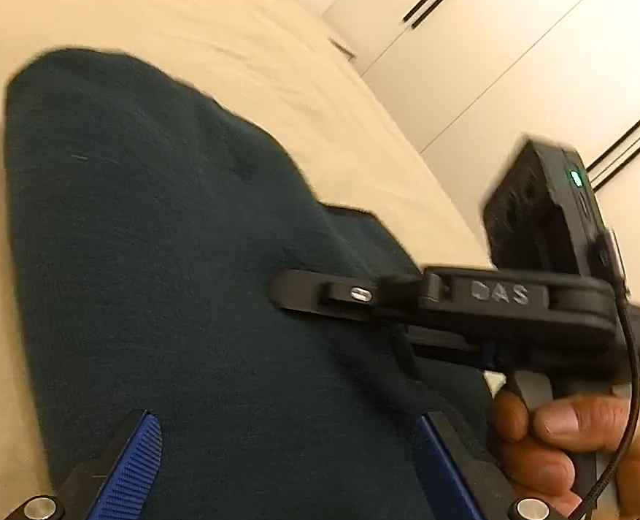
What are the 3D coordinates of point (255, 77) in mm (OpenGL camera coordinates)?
(-89, 265, -613)

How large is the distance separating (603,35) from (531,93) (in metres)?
0.398

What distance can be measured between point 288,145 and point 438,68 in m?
1.532

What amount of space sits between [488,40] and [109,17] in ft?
5.302

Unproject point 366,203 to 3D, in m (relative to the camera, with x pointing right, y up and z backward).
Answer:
(0.058, 0.071, -0.564)

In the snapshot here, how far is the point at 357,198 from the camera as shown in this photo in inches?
21.85

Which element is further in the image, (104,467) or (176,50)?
(176,50)

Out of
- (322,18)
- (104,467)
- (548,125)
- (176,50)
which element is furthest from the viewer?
(322,18)

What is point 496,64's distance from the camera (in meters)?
1.609

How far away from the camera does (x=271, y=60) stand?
2.343ft

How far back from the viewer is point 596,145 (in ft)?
4.424

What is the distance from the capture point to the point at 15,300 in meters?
0.196

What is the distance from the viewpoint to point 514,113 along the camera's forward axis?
5.131ft

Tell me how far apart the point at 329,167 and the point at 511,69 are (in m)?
1.411

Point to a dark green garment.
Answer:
(183, 296)

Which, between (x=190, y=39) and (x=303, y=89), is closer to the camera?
(x=190, y=39)

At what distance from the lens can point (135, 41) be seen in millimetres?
464

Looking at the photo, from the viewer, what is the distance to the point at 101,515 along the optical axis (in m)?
0.072
